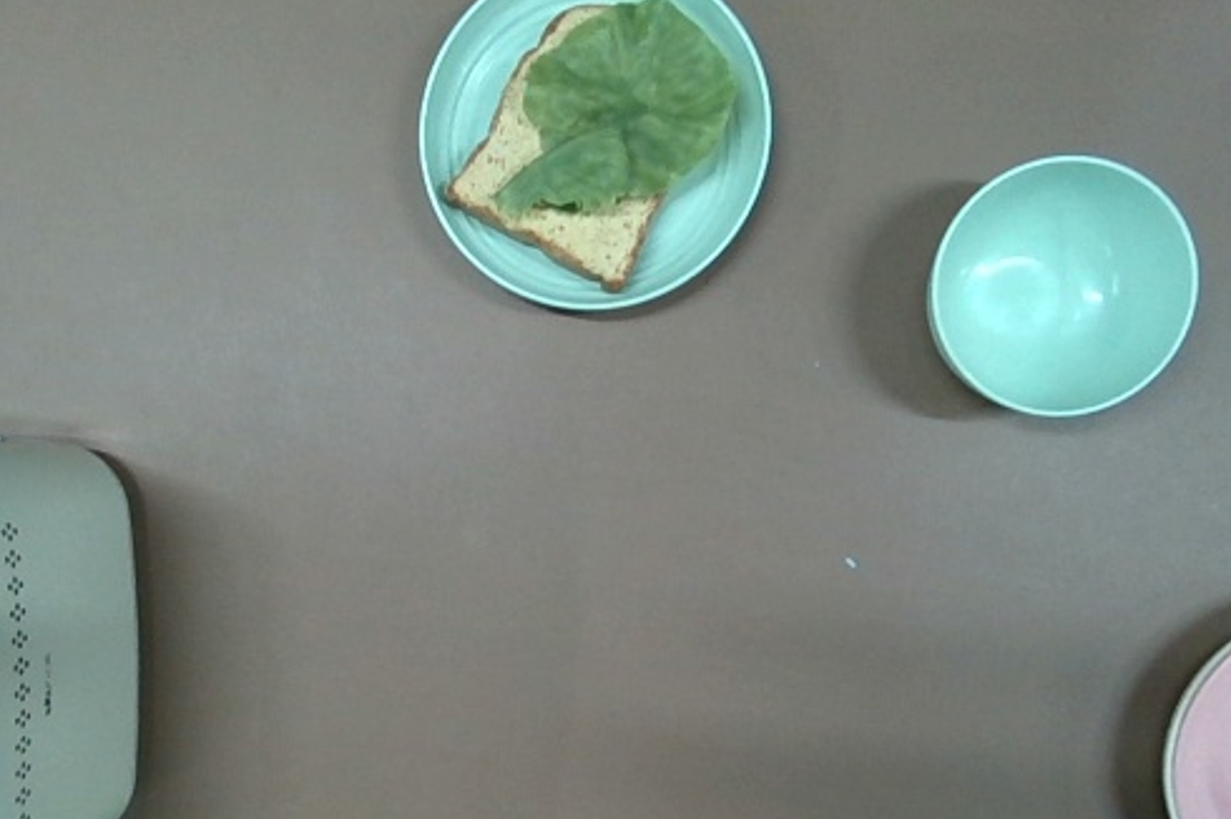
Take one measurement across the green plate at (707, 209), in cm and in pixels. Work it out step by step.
Actual size ~ 19.9 cm
Edge pixels: (420, 130), (770, 130)
Apparent size = 770 - 420 = 350 px
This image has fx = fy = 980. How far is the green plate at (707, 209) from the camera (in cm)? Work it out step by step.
Distance = focal length * actual size / apparent size = 980 * 19.9 / 350 = 55.7 cm
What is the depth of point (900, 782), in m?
0.587
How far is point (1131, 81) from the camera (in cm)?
54.3
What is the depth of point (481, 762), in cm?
60.7
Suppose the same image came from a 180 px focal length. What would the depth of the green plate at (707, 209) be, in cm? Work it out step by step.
Distance = focal length * actual size / apparent size = 180 * 19.9 / 350 = 10.2 cm
